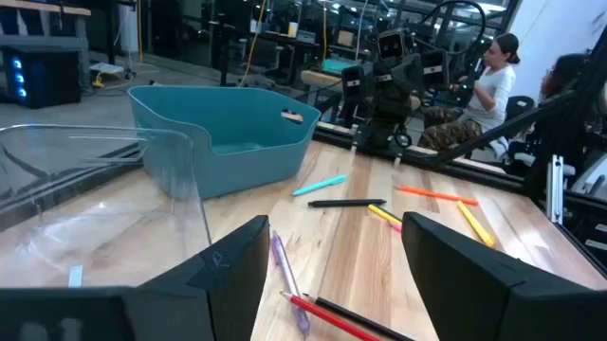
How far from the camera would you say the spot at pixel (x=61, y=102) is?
Approx. 109.5 in.
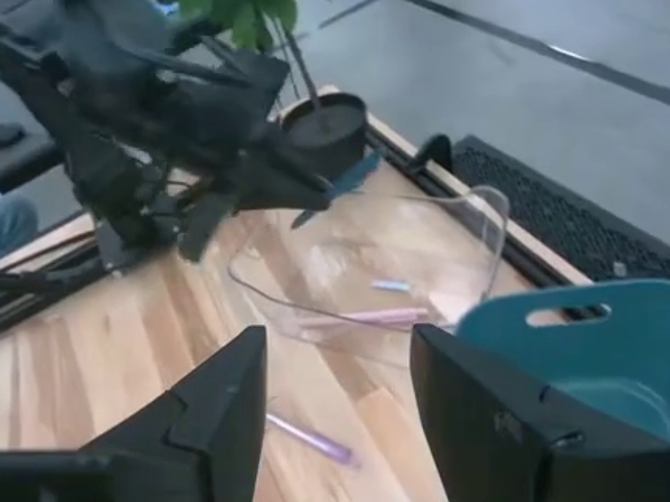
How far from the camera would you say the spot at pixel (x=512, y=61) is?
Approx. 95.4 in.
